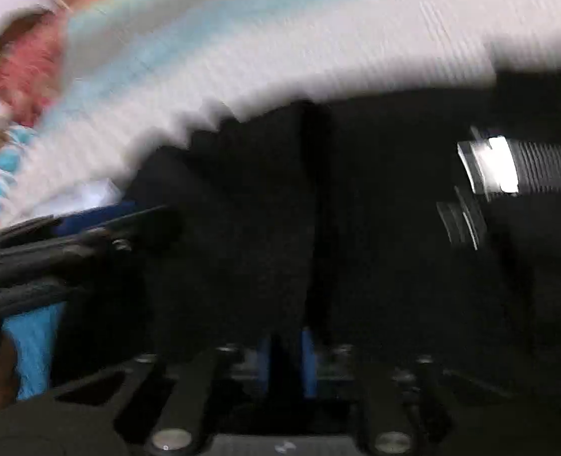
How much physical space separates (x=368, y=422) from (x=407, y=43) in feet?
1.158

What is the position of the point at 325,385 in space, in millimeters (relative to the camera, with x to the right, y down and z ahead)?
(11, 39, 87)

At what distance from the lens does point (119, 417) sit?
0.195 ft

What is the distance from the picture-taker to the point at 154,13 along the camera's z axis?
2.348 ft

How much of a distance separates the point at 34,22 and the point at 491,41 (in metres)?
1.546

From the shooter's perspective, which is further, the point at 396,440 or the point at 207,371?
the point at 207,371

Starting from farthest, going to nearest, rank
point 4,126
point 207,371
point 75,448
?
point 4,126, point 207,371, point 75,448

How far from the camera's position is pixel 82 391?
0.069 metres

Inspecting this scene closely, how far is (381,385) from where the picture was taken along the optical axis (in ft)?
0.241

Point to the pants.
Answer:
(391, 232)

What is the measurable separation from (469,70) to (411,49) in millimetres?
74

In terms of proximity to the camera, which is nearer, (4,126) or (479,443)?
(479,443)

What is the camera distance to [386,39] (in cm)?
34.1

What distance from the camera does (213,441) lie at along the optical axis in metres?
0.056

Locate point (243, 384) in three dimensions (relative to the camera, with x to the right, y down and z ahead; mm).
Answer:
(-9, 39, 88)

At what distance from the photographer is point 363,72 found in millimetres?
323

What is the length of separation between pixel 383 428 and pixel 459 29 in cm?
36.2

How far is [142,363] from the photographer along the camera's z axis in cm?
8.2
